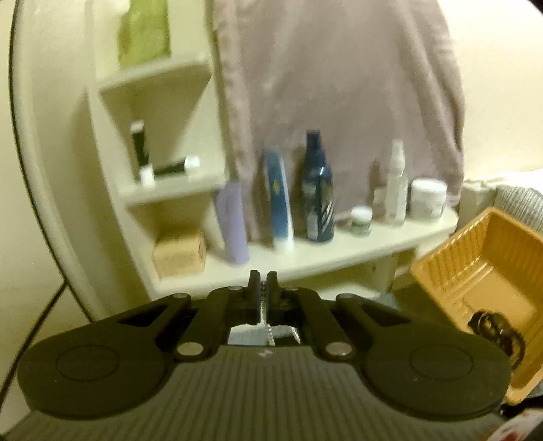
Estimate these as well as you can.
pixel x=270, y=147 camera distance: 12.5 inches
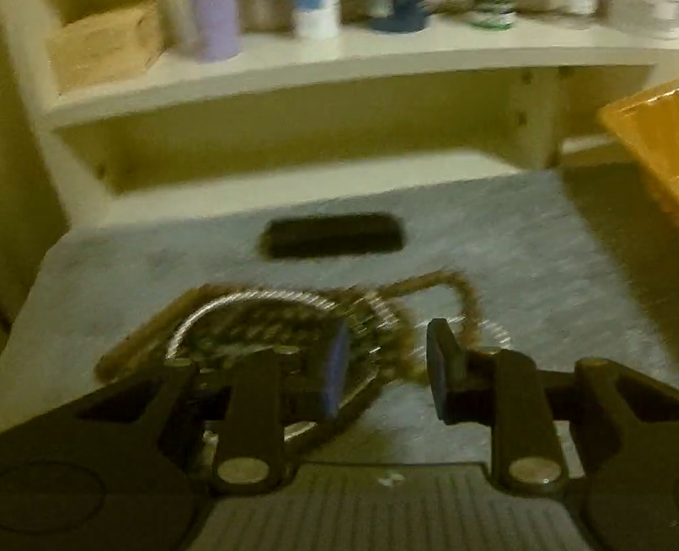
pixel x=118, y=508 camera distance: 2.2 inches
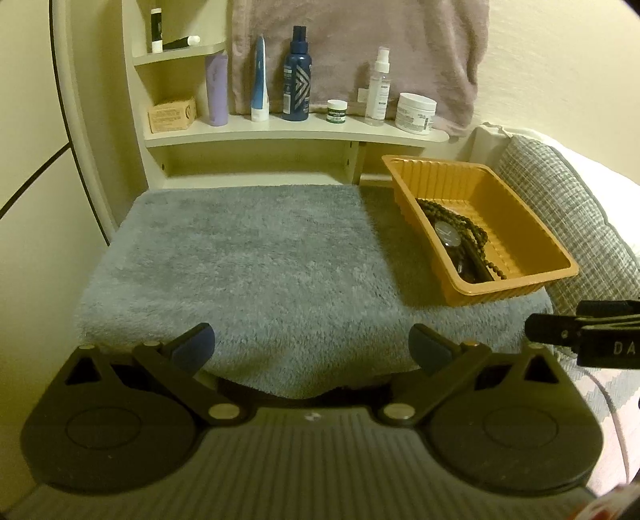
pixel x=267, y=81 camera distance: 15.6 inches
